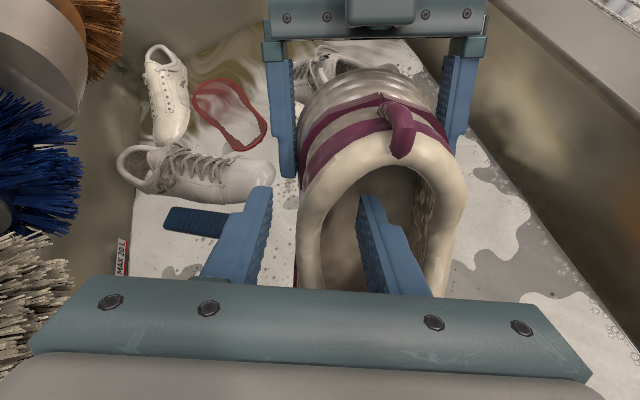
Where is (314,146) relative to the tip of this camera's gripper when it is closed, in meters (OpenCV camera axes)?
(0.000, -0.031, -0.004)

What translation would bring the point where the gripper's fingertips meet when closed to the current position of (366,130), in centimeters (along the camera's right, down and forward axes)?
(2.2, -3.3, -3.6)

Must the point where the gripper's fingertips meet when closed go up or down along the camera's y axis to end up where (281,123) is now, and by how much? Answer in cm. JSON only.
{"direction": "up", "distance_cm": 5.2}

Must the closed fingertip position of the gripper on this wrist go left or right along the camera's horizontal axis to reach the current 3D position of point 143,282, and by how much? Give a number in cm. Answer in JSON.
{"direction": "left", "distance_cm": 3.9}

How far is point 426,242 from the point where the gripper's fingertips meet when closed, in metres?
0.062

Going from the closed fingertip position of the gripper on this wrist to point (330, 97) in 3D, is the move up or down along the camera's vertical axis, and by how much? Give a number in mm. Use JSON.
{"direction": "up", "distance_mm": 67}

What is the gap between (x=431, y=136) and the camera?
0.421ft

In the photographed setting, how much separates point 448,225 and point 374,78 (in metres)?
0.097

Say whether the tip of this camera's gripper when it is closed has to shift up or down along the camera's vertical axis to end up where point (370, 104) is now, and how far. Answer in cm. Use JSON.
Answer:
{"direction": "up", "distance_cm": 5.2}

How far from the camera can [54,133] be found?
16.9 cm

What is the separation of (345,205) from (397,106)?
0.106 metres

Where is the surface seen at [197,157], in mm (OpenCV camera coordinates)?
(-184, -64, 465)

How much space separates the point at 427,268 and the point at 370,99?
92 mm

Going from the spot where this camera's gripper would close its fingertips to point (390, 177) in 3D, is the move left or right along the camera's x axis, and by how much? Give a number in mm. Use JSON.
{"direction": "right", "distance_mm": 48}

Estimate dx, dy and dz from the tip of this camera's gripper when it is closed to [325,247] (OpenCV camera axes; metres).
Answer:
(0.007, 0.032, 0.069)

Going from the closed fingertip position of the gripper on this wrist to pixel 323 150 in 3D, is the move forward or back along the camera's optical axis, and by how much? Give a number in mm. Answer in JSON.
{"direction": "back", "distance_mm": 25}

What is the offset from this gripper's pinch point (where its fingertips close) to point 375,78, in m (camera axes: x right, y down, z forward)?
(0.036, -0.077, 0.022)

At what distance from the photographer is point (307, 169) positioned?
0.148 meters

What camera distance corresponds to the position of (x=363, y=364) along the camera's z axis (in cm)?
6.1

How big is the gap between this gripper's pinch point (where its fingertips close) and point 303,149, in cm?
3.3
